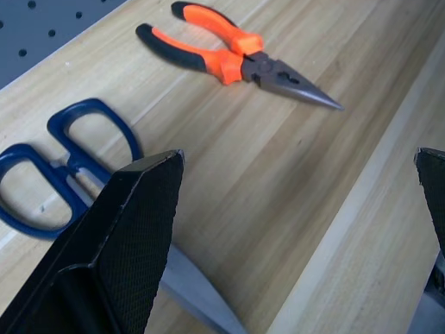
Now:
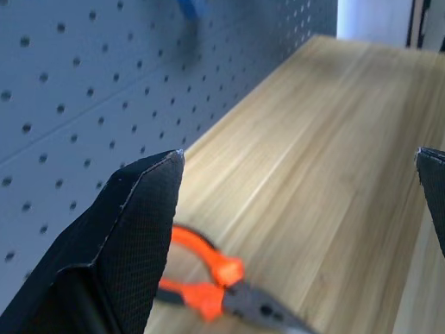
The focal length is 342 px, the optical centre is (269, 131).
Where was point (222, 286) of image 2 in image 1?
[241, 55]
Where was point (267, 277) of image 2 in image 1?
[285, 57]
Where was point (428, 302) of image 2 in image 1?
[436, 90]
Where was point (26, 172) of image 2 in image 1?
out of view
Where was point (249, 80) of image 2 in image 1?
out of view
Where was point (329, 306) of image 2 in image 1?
[342, 84]
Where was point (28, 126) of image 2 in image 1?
out of view
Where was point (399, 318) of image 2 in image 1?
[407, 98]
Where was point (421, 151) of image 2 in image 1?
on the gripper
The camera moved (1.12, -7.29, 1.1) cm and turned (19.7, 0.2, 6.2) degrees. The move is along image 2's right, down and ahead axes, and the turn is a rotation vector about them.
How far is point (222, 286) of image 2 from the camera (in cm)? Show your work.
Match in image 1: (241, 55)
Lens distortion: small
With the camera's turn undone = (241, 55) rotated by (-19.7, -0.2, -6.2) degrees = (239, 177)
Shift in y = 177 − 286 = -109 px
Pixels from centre = 177 − 131 = 46 px
Depth = (focal length × move down − pixels from centre × move ahead) / shift = (342 × (-7.29) − 46 × 1.1) / (-109) = (-2493.18 − 50.6) / (-109) = -2543.78 / (-109) = 23.3 cm
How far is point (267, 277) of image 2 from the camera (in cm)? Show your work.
Match in image 1: (285, 57)
Lens distortion: small
With the camera's turn undone = (285, 57) rotated by (-19.7, -0.2, -6.2) degrees = (282, 175)
Shift in y = 175 − 277 = -102 px
Pixels from centre = 175 − 131 = 44 px
Depth = (focal length × move down − pixels from centre × move ahead) / shift = (342 × (-7.29) − 44 × 1.1) / (-102) = (-2493.18 − 48.4) / (-102) = -2541.58 / (-102) = 24.9 cm
